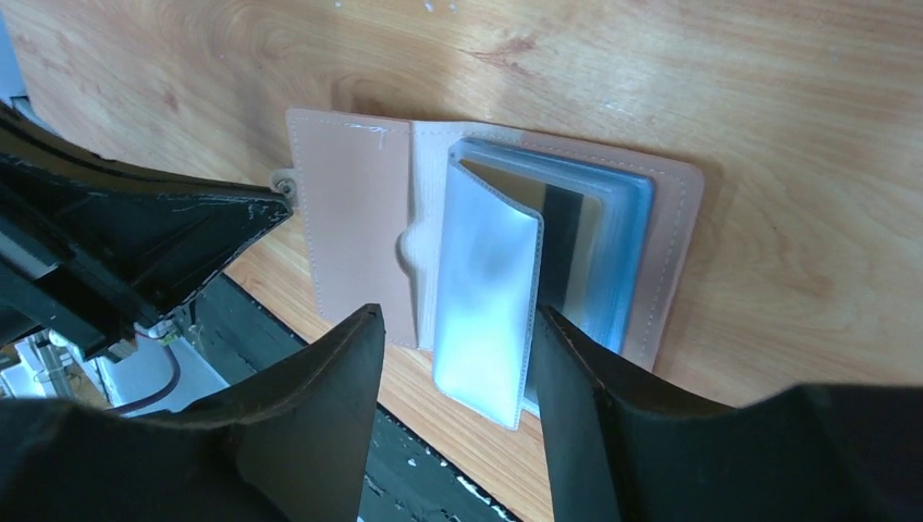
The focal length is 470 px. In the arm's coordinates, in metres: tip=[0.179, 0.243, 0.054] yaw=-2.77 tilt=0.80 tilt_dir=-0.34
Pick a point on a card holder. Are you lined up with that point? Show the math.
Card holder: pixel (373, 162)
Where the gripper would land, going straight down: (471, 295)
Offset right in the picture ~ -0.050 m
Offset up in the picture ~ 0.040 m
Picture right, in the arm's axes = (cos(yaw), sin(yaw)) = (cos(-2.77), sin(-2.77)) = (-0.932, -0.363)
Picture up, in the arm's axes = (-sin(yaw), cos(yaw)) = (0.363, -0.932)
Move = offset right * picture right + offset up * picture up = -0.050 * (-0.932, -0.363) + 0.040 * (0.363, -0.932) = (0.061, -0.019) m
New position = tip + move = (0.179, 0.243) + (0.061, -0.019) = (0.240, 0.224) m
Length of the move = sqrt(0.061**2 + (-0.019)**2) = 0.064 m
Lined up (within 0.02 m)? 0.064 >= 0.02, so no
